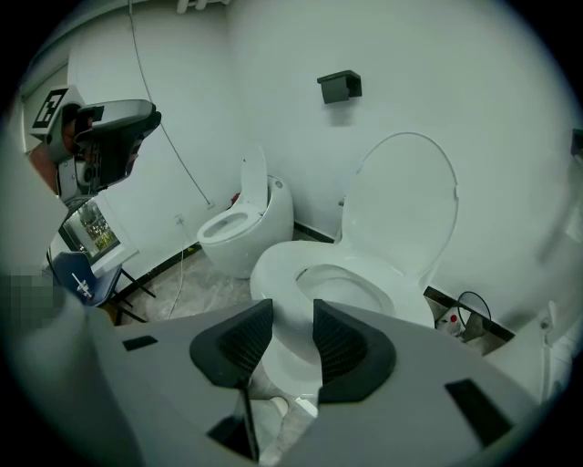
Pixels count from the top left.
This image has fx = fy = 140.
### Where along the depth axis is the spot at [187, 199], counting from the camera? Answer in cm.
approx. 106.7 centimetres

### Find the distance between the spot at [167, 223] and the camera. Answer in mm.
approx. 1004 millimetres

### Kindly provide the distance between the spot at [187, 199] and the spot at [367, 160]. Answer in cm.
approx. 140.0 centimetres

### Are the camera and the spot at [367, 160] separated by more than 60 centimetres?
no

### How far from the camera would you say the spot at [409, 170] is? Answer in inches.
approx. 11.4 inches

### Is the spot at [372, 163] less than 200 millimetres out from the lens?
no

